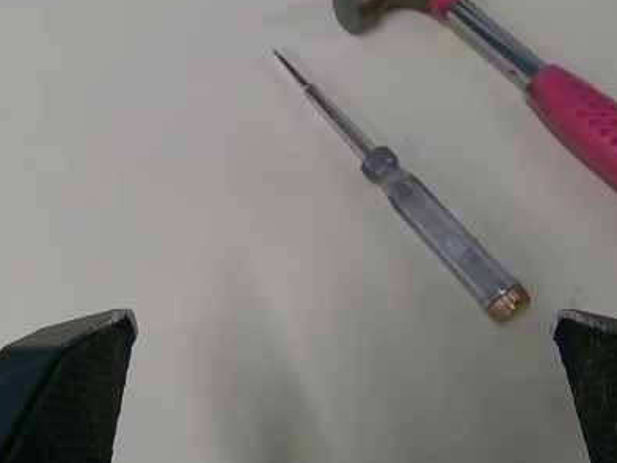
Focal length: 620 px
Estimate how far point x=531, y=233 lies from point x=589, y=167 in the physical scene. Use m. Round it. 0.03 m
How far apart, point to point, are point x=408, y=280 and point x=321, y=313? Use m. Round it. 0.03 m
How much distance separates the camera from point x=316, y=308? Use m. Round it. 0.18 m
